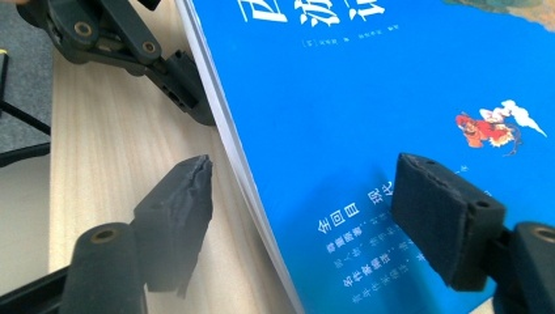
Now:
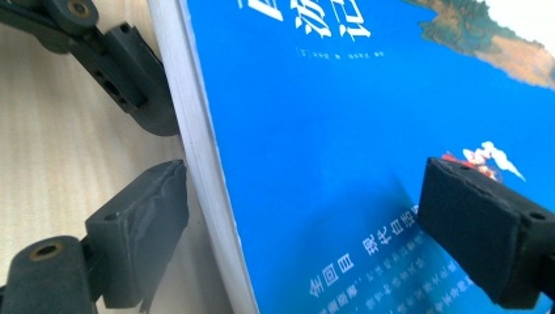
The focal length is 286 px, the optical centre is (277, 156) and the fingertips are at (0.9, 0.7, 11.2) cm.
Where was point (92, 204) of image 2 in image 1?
[159, 173]
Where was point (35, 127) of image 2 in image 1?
[114, 117]
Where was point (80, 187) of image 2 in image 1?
[150, 161]
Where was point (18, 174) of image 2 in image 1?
[107, 153]
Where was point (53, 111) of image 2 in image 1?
[126, 103]
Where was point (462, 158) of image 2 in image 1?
[478, 118]
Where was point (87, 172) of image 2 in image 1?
[153, 149]
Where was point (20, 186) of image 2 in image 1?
[109, 162]
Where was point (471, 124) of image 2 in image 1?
[494, 86]
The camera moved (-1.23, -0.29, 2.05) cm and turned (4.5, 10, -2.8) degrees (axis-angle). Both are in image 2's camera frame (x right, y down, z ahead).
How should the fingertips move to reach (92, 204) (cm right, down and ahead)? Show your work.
Match in image 1: (159, 173)
Lens distortion: small
With the camera's turn undone = (159, 173) rotated by (-4.5, -10, 2.8) degrees = (93, 191)
Parallax in y = 191 - 204 = -13 px
Pixels from centre = 191 - 156 = 35 px
Depth = (focal length * move down - pixels from centre * move ahead) / parallax = (286 * (-0.29) - 35 * 2.05) / (-13) = (-82.94 - 71.75) / (-13) = -154.69 / (-13) = 11.9 cm
Right of the camera = (x - centre x) * depth / focal length = (92 - 277) * 11.9 / 286 = -7.7 cm
Down from the camera = (y - centre y) * depth / focal length = (204 - 156) * 11.9 / 286 = 2.0 cm
Offset = (right, down, depth) - fingertips = (-7.7, 2.0, 11.9) - (0.9, 0.7, 11.2) = (-8.6, 1.3, 0.7) cm
Between the fingers? no
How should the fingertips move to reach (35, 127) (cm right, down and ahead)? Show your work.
Match in image 1: (114, 117)
Lens distortion: small
With the camera's turn undone = (114, 117) rotated by (-4.5, -10, 2.8) degrees = (44, 126)
Parallax in x = 44 - 35 = 9 px, too small to triangulate
Depth ~ 12.6 cm
Right of the camera = (x - centre x) * depth / focal length = (35 - 277) * 12.6 / 286 = -10.7 cm
Down from the camera = (y - centre y) * depth / focal length = (127 - 156) * 12.6 / 286 = -1.3 cm
Offset = (right, down, depth) - fingertips = (-10.7, -1.3, 12.6) - (0.9, 0.7, 11.2) = (-11.6, -2.0, 1.4) cm
Between the fingers? no
